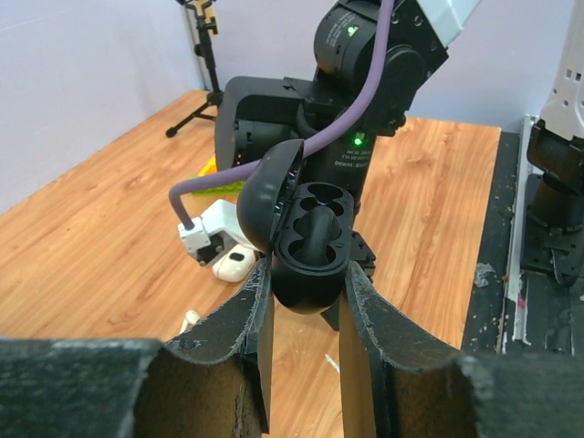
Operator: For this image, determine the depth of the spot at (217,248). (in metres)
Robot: Approximately 0.322 m.
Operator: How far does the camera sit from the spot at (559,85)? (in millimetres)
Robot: 388 mm or so.
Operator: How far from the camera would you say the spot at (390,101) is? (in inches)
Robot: Somewhere near 10.1 in.
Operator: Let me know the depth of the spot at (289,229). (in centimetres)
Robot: Looks like 12.7 cm.
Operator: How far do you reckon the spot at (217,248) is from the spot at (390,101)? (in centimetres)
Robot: Close to 17.3 cm.
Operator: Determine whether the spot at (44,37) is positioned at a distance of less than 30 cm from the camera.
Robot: Nope.
